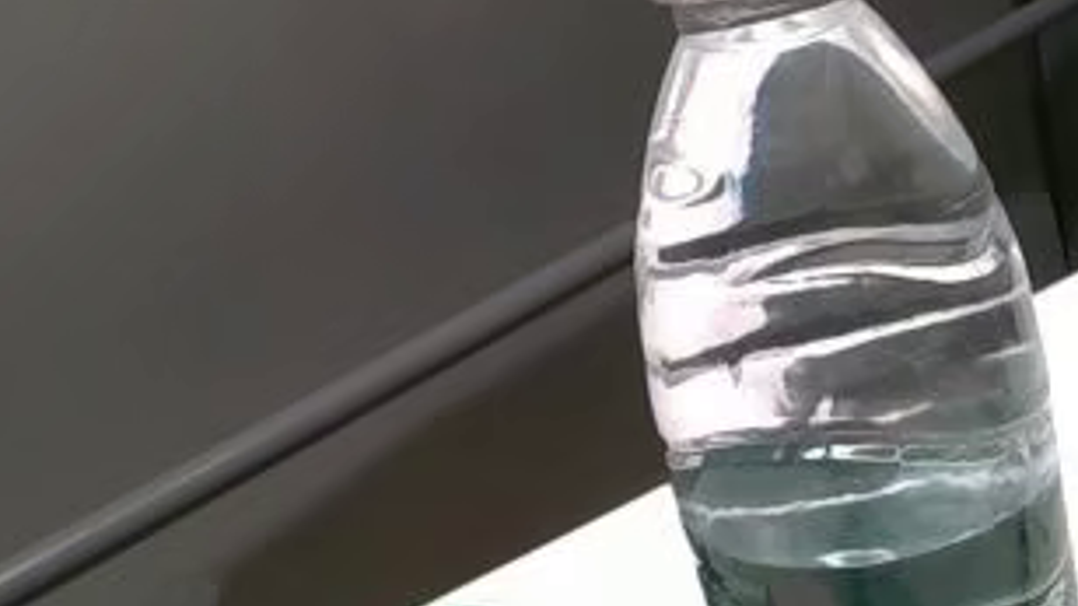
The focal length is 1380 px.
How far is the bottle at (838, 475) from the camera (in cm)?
21.2
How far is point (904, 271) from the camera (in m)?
0.20
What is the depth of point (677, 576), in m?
0.43
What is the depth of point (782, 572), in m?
0.21
